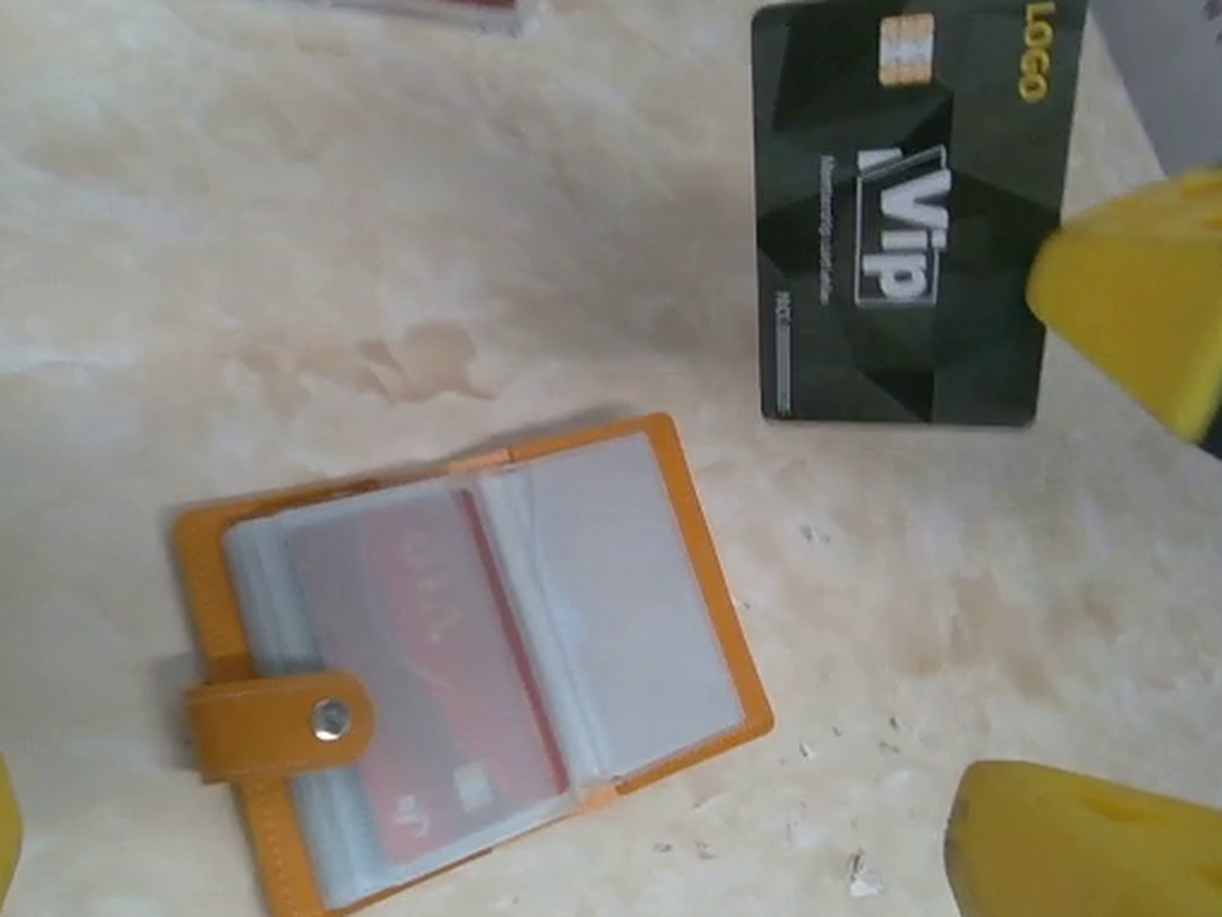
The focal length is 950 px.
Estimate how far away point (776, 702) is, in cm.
30.9
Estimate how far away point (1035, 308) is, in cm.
17.6
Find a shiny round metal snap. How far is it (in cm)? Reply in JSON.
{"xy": [330, 718], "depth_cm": 21.6}
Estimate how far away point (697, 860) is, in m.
0.274
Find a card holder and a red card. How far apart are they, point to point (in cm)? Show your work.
Card holder: at (469, 651), depth ≈ 24.7 cm
Red card: at (404, 594), depth ≈ 24.4 cm
Difference across the image ≈ 2.3 cm
Depth difference = 24.7 - 24.4 = 0.3 cm
Distance = √(difference across the image² + depth difference²) = √(2.3² + 0.3²) = 2.3 cm
